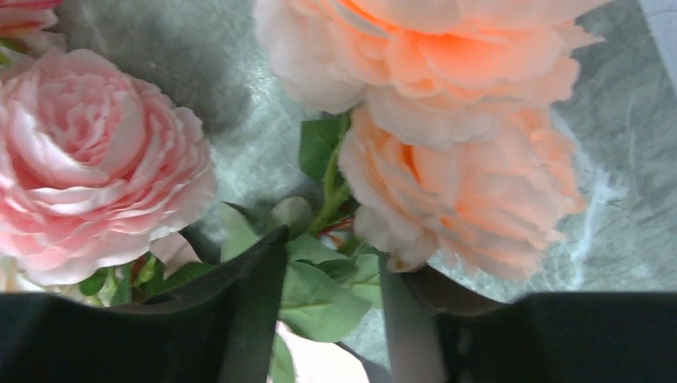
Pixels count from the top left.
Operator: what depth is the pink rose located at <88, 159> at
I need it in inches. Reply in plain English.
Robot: The camera sees the pink rose located at <88, 159> at a depth of 3.8 inches.
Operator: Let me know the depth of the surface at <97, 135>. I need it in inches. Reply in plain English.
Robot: In camera coordinates, the surface at <97, 135> has a depth of 3.9 inches.
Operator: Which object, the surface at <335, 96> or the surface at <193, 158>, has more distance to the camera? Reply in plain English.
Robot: In this photo, of the surface at <335, 96> and the surface at <193, 158>, the more distant one is the surface at <193, 158>.
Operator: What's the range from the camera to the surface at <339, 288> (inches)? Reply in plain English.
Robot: From the viewpoint of this photo, the surface at <339, 288> is 4.8 inches away.
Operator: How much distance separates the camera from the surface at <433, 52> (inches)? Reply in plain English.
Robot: Along the camera's viewing axis, the surface at <433, 52> is 2.9 inches out.
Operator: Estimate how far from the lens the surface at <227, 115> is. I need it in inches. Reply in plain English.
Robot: The picture puts the surface at <227, 115> at a depth of 5.3 inches.
